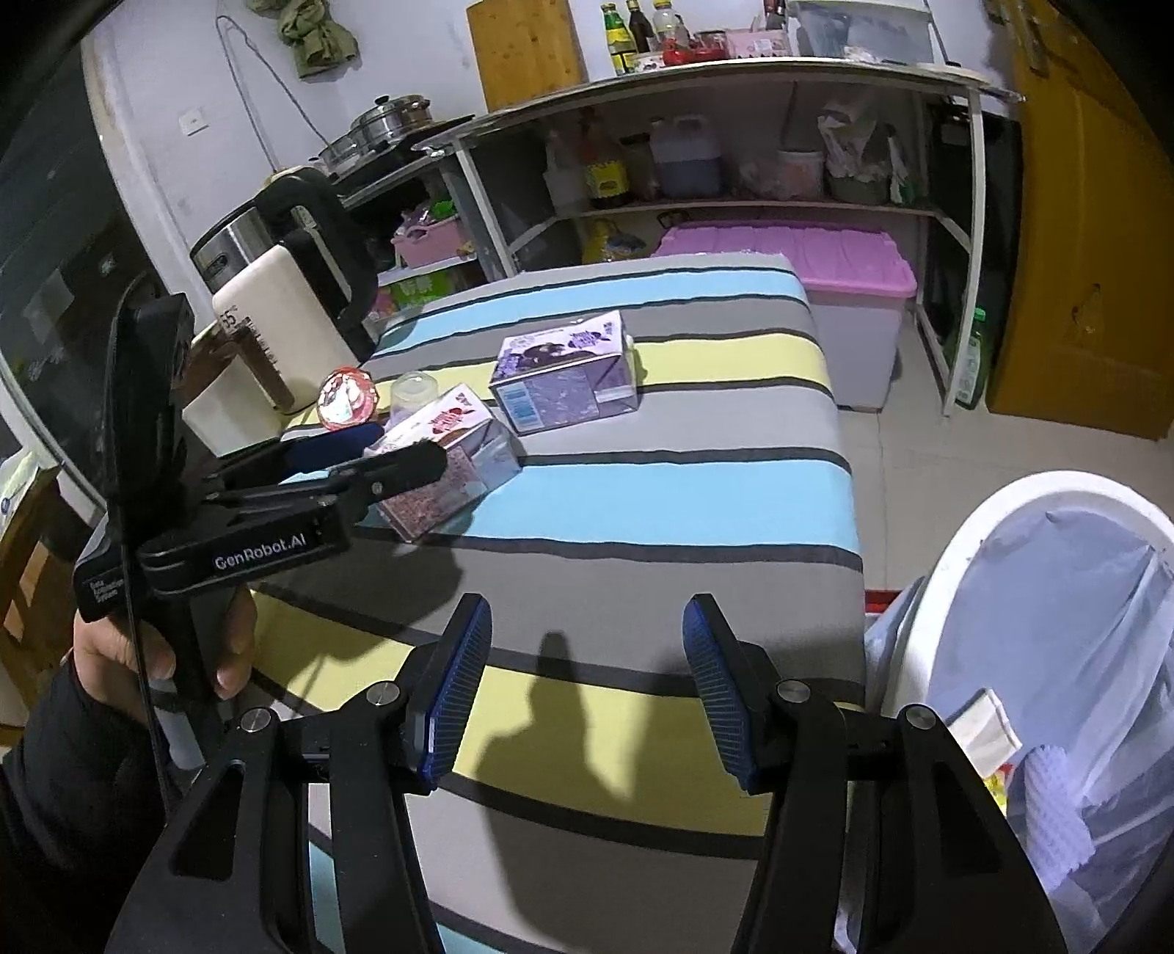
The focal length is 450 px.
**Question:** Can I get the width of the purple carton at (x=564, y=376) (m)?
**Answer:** About 0.072 m across.

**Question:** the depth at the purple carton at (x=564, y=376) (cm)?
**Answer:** Around 21.6 cm.

